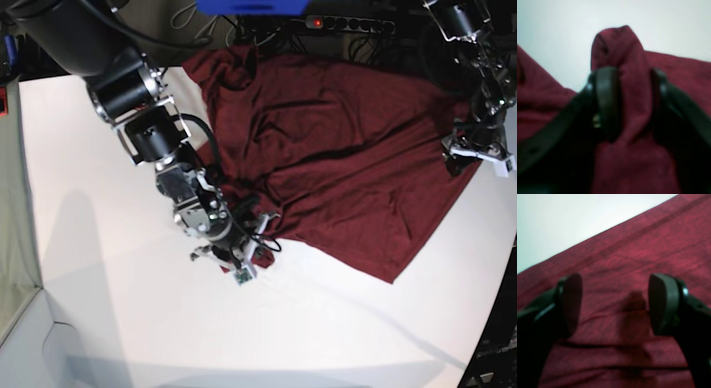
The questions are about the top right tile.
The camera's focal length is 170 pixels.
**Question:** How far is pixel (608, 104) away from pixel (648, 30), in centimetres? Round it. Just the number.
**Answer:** 7

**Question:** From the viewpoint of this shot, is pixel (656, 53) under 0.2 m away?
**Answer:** yes

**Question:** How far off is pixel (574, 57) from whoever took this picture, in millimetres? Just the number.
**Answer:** 126

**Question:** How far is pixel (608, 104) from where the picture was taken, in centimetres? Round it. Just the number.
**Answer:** 9

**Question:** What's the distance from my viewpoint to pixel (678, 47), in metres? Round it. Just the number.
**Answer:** 0.12

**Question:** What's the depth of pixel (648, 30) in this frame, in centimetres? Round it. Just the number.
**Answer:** 12

